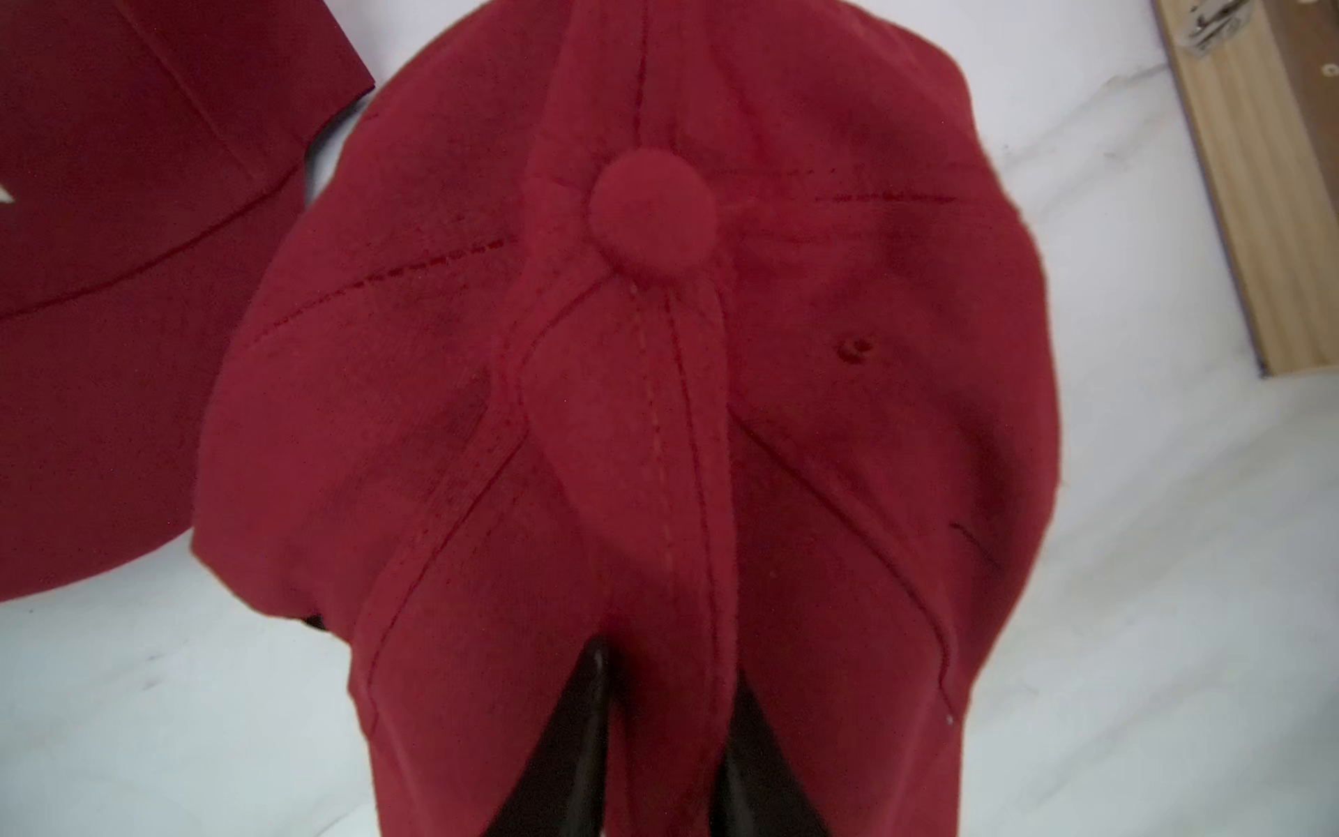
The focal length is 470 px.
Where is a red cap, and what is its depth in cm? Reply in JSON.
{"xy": [169, 102], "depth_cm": 13.8}
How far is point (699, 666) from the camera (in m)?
0.069
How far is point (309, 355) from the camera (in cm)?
9.0
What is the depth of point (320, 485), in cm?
9.1
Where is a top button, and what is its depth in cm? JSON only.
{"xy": [653, 201], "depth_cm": 7.3}
